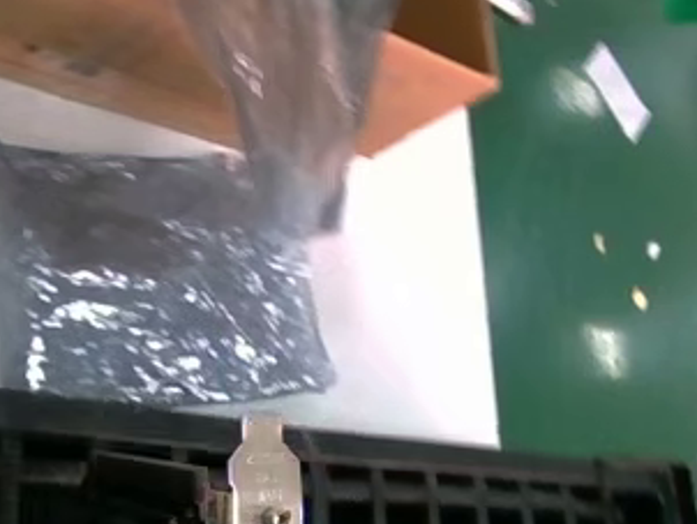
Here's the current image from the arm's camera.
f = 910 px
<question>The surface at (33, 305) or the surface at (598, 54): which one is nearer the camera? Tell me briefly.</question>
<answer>The surface at (33, 305) is nearer.</answer>
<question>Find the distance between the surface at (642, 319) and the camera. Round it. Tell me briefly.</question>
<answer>Looks like 2.4 m.</answer>
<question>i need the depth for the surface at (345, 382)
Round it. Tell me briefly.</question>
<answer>The depth is 0.6 m.</answer>
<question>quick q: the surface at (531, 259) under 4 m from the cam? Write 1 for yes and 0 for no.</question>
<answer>1</answer>
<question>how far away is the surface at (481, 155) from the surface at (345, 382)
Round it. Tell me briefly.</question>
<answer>They're about 1.5 m apart.</answer>
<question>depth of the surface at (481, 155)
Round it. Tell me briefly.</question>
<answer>Looks like 2.1 m.</answer>
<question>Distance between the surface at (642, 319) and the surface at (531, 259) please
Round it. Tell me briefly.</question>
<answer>~0.4 m</answer>
